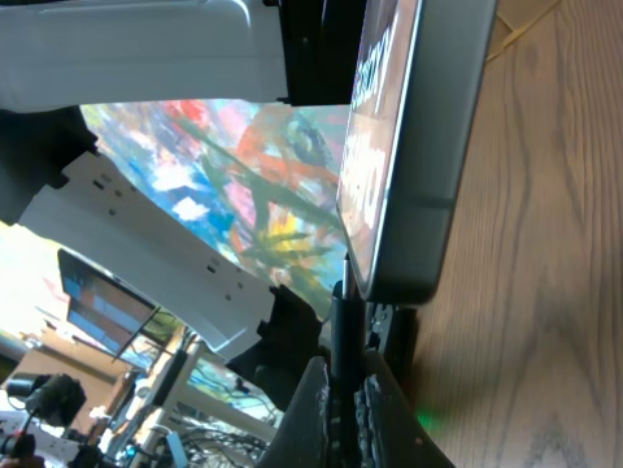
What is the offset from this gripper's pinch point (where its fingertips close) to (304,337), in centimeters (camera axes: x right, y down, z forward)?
(-1.1, 5.6, 27.6)

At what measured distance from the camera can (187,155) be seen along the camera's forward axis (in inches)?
43.37

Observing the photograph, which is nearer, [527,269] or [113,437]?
[527,269]

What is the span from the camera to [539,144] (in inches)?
16.77

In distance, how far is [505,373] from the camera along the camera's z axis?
0.315m

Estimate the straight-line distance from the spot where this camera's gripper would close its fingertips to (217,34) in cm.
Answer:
19.3

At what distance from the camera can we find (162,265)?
31.8 centimetres

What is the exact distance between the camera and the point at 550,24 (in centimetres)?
54.4

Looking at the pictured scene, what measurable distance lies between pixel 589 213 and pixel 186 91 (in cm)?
31.1

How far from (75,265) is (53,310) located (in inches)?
56.57

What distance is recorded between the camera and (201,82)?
0.234 meters

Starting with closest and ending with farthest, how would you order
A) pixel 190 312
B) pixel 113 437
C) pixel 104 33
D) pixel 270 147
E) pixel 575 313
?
pixel 104 33 → pixel 575 313 → pixel 190 312 → pixel 270 147 → pixel 113 437

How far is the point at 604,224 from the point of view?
12.10 inches

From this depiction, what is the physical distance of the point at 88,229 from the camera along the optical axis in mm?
301

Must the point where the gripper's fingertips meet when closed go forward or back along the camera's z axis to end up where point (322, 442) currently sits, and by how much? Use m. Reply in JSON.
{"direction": "back", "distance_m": 0.032}

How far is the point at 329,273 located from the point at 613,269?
1.042 metres

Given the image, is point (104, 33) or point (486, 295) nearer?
point (104, 33)

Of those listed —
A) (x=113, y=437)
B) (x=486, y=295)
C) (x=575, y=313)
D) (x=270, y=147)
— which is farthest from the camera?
(x=113, y=437)

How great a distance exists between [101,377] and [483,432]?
377.2cm

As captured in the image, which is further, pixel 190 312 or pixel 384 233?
pixel 190 312

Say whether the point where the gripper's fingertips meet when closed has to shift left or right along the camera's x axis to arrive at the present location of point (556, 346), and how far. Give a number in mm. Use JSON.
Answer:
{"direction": "right", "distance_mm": 169}

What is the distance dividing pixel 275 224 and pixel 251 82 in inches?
38.39

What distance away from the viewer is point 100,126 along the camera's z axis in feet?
3.673

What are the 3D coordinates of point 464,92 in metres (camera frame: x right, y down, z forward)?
(0.017, -0.015, 0.045)

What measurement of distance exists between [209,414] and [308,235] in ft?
2.254

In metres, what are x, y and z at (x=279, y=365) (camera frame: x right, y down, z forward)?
(-0.026, 0.110, 0.354)

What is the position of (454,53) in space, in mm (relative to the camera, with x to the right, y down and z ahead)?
(16, -19, 44)
